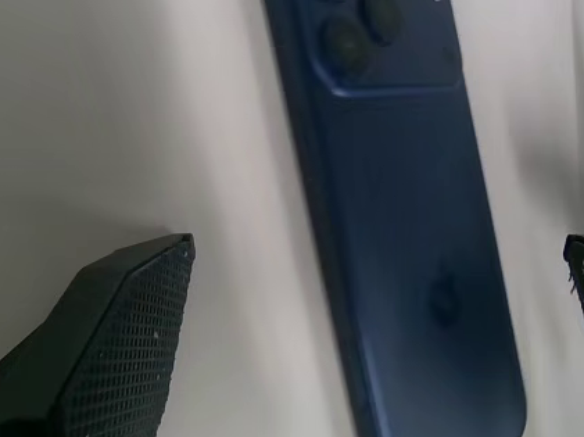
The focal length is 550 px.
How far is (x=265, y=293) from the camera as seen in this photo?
118 mm

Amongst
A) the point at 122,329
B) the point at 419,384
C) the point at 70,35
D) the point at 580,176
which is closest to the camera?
the point at 122,329

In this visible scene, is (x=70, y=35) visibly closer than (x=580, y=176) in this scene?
Yes

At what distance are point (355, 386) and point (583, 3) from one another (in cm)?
25.8

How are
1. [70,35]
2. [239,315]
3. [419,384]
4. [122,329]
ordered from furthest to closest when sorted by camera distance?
1. [419,384]
2. [239,315]
3. [70,35]
4. [122,329]

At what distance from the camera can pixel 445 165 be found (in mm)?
159

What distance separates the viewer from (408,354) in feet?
0.455

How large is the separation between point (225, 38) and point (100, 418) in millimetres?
81

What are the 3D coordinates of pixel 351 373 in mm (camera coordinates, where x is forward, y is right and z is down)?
(131, 14, 37)

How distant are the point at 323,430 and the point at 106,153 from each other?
0.078 m

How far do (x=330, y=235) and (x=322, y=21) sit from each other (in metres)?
0.050

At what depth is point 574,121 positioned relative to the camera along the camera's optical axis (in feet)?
0.843

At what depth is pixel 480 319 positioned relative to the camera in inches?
6.56

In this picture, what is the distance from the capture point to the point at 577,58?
0.269 meters

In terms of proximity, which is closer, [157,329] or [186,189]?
[157,329]

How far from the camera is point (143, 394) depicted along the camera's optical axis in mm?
78

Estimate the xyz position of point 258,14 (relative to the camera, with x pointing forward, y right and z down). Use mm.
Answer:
(124, -7, -47)

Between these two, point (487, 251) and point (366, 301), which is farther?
point (487, 251)

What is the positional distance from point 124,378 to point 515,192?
176mm

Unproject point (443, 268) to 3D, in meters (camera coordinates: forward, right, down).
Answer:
(0.153, 0.043, 0.014)

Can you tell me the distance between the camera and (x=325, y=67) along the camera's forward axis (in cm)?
12.6

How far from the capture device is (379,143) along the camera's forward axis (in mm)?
138

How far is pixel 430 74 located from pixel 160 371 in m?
0.115
